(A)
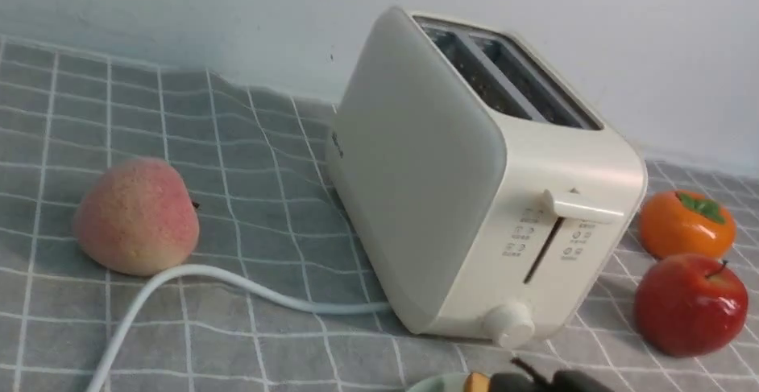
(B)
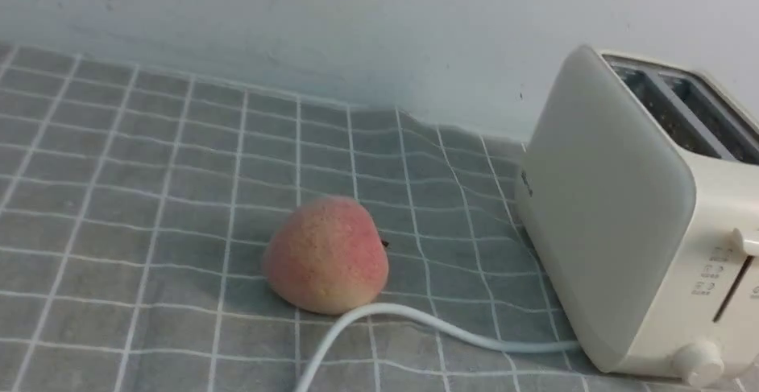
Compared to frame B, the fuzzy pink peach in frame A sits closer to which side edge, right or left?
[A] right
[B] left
[B]

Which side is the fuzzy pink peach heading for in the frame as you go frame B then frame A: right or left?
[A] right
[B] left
[B]

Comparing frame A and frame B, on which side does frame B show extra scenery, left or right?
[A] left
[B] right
[A]

